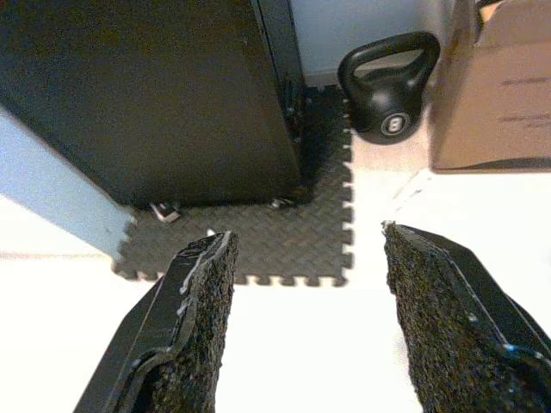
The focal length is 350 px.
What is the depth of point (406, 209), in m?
0.774
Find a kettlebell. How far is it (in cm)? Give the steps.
Position in the image: (389, 86)
Edges: (382, 40), (411, 133)
Size in the image = √((411 − 382)² + (133 − 40)²) = 97 px
True size ≈ 23.0 cm
Distance from the camera = focal length × true size / size in the image = 350 × 23.0 / 97 = 83.0 cm
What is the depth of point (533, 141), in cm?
69.1
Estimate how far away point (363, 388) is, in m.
0.620
